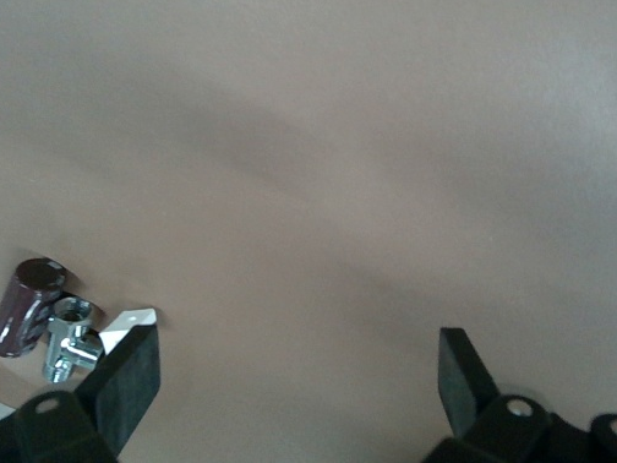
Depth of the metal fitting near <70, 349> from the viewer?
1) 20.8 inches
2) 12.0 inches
2
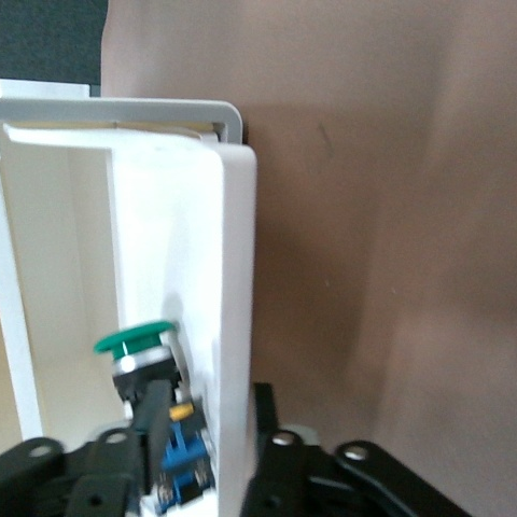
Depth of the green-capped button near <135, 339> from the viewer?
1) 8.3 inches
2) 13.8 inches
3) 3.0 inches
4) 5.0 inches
1
